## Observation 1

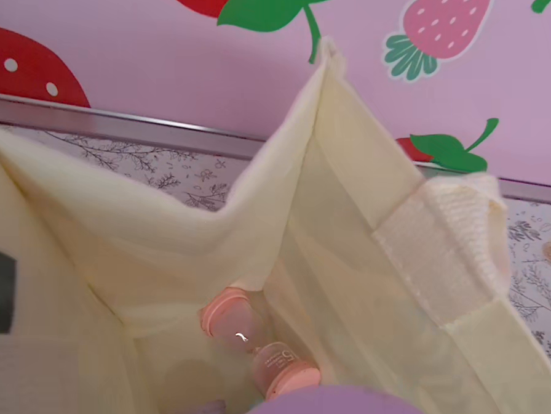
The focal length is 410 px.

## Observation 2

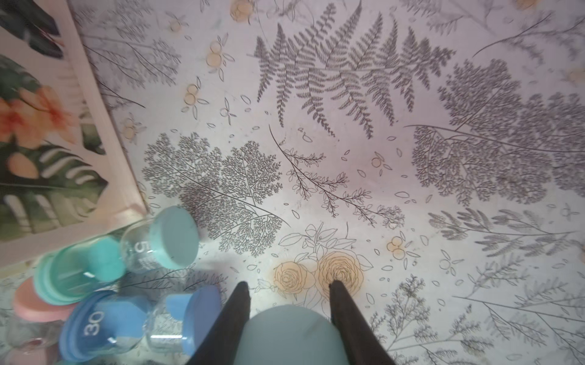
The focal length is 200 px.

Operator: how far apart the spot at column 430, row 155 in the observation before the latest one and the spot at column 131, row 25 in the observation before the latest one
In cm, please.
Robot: Roughly 30.9 cm.
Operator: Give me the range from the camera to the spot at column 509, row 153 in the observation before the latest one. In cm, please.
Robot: Roughly 44.4 cm.
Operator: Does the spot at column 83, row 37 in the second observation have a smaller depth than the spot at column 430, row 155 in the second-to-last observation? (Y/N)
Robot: Y.
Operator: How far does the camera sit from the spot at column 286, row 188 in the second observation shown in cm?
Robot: Roughly 17.3 cm.
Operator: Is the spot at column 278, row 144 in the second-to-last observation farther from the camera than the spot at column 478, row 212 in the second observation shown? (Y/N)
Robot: N.
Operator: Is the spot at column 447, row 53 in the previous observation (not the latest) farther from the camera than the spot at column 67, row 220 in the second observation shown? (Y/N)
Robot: Y.
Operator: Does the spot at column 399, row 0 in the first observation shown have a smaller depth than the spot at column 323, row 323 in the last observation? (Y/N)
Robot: N.
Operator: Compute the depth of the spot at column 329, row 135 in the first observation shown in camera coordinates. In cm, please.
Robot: Roughly 15.0 cm.
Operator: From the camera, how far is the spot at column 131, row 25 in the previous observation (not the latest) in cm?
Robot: Roughly 36.8 cm.
